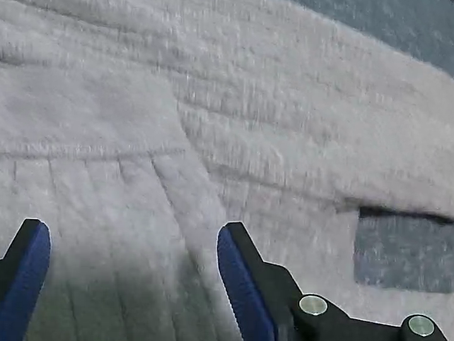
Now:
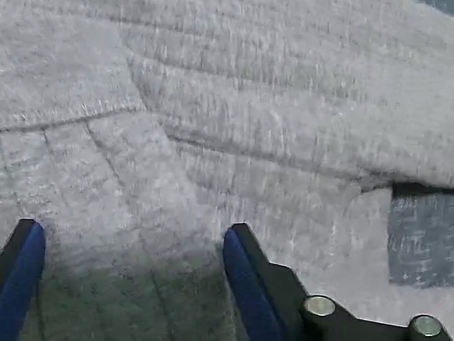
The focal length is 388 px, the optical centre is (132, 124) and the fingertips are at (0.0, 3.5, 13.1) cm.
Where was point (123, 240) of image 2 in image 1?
[173, 246]
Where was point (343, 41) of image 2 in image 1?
[330, 89]
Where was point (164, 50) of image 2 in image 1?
[192, 94]
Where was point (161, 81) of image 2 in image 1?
[199, 125]
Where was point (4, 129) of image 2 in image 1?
[90, 157]
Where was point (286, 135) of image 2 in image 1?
[286, 170]
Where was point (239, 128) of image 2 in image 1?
[253, 164]
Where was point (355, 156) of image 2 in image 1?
[334, 186]
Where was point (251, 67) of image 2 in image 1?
[259, 111]
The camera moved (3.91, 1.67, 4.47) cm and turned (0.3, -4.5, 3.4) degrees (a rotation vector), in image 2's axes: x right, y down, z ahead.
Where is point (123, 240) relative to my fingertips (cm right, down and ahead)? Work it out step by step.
In image 1: (173, 246)
Lens distortion: small
Without the rotation = (173, 246) rotated by (-0.3, 4.5, -3.4) degrees = (212, 246)
Shift in x = 212 − 123 = 89 px
Pixels from centre = 212 − 132 = 80 px
Depth = (focal length × move right − pixels from centre × move ahead) / shift = (388 × 3.91 − 80 × 4.47) / 89 = (1517.08 − 357.6) / 89 = 1159.48 / 89 = 13.0 cm
Right of the camera = (x − centre x) × depth / focal length = (123 − 132) × 13.0 / 388 = -0.3 cm
Down from the camera = (y − centre y) × depth / focal length = (240 − 124) × 13.0 / 388 = 3.9 cm
From the fingertips = (right, down, depth) − fingertips = (-0.3, 3.9, 13.0) − (0.0, 3.5, 13.1) = (-0.3, 0.4, -0.1) cm
Between the fingers? yes
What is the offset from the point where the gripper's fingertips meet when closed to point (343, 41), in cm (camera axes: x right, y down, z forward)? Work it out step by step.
In image 1: (330, 89)
Lens distortion: too large to triangulate
Depth ≈ 21.5 cm
Right of the camera ≈ 13.3 cm
Down from the camera ≈ -5.2 cm
From the fingertips = (right, down, depth) − fingertips = (13.3, -5.2, 21.5) − (0.0, 3.5, 13.1) = (13.3, -8.7, 8.4) cm
Between the fingers? no
